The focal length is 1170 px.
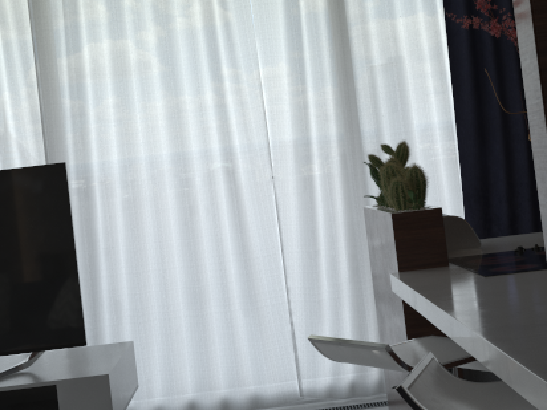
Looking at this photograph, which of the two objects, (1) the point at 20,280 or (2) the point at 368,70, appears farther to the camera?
(2) the point at 368,70

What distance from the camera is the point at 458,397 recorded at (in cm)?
247

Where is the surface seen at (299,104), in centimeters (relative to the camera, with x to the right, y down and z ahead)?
(13, -50, 574)

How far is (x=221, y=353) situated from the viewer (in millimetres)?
5844

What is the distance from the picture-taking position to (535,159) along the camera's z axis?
1.89 metres

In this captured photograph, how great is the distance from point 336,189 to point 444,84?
74cm

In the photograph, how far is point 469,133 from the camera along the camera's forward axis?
5746mm

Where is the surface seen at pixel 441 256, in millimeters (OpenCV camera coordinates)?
(577, 176, 4057)

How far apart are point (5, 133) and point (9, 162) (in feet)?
0.48

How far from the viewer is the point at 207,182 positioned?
19.0 feet

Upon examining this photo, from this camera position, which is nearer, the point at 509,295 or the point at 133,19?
the point at 509,295

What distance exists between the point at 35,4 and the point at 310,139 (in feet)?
4.99

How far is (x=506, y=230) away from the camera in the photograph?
575cm

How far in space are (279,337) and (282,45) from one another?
4.75 ft

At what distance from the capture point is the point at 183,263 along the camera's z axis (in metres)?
5.82

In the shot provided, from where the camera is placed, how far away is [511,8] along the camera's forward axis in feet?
18.8

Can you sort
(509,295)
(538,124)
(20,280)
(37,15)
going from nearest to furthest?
(538,124), (509,295), (20,280), (37,15)

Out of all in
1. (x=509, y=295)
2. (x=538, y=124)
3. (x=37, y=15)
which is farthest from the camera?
(x=37, y=15)

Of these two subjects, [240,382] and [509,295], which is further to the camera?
[240,382]

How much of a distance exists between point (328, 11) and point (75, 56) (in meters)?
1.28

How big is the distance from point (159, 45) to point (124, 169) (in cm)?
64

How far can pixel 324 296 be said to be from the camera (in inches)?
230

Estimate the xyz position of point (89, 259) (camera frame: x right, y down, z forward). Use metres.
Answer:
(-0.90, 0.26, 5.75)
